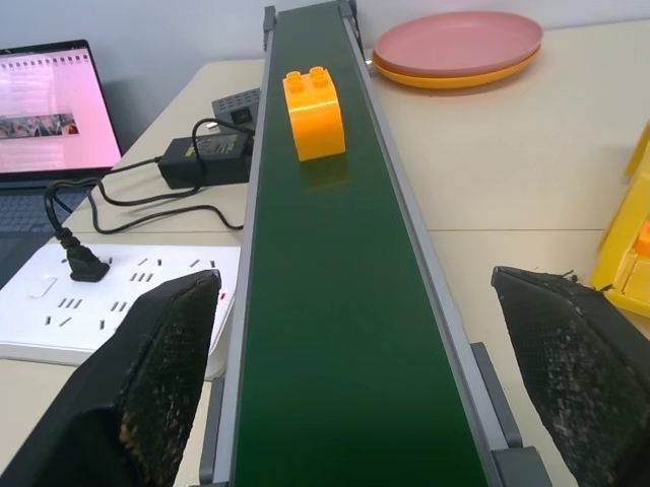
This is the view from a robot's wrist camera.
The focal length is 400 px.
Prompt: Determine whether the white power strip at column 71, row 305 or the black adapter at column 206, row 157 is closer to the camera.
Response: Looks like the white power strip.

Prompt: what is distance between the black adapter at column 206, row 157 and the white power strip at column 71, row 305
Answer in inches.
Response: I get 7 in.

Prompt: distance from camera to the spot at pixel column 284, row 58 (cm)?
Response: It's 46 cm away.

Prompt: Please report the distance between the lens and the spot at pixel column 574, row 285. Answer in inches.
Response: Somewhere near 3 in.

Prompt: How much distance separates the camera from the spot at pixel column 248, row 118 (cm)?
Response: The depth is 45 cm.

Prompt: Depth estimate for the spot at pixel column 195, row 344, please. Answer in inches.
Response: About 3 in from the camera.

